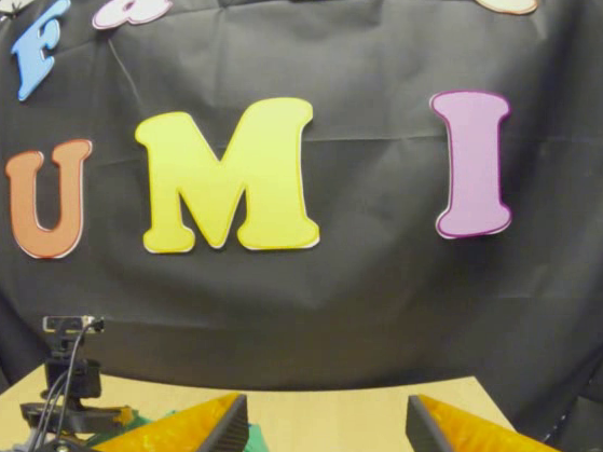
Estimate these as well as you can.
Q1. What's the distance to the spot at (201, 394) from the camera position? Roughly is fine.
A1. 66 cm.

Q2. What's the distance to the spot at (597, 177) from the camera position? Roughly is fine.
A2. 60 cm.

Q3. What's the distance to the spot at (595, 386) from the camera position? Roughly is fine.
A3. 58 cm.

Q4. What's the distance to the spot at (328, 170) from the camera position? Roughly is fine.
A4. 64 cm.

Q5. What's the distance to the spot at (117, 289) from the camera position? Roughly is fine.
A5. 68 cm.

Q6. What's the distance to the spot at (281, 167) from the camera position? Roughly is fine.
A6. 64 cm.

